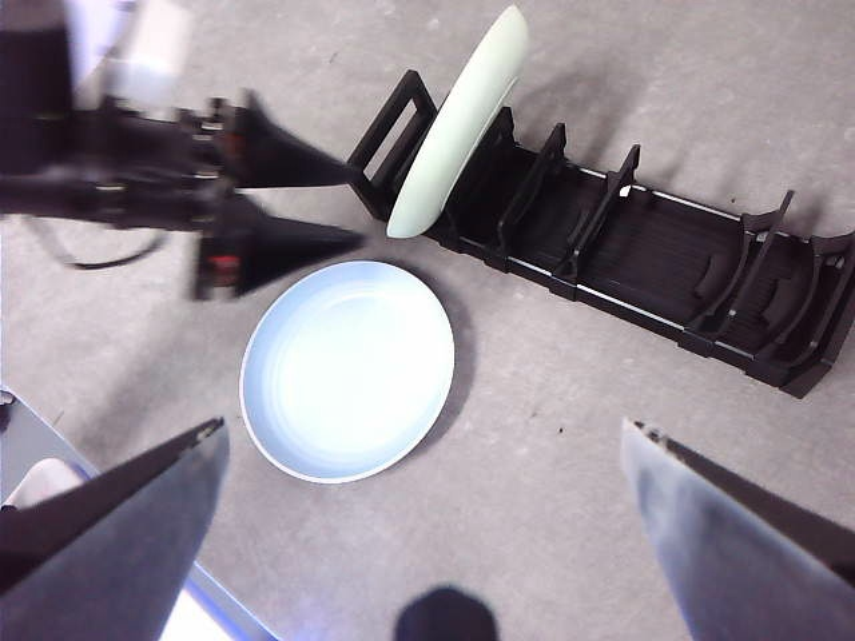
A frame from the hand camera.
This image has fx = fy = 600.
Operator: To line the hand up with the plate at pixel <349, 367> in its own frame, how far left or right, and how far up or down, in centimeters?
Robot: left 8.0 centimeters / down 16.7 centimeters
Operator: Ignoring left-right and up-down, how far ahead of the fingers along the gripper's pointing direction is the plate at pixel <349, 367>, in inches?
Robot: about 14.9 inches
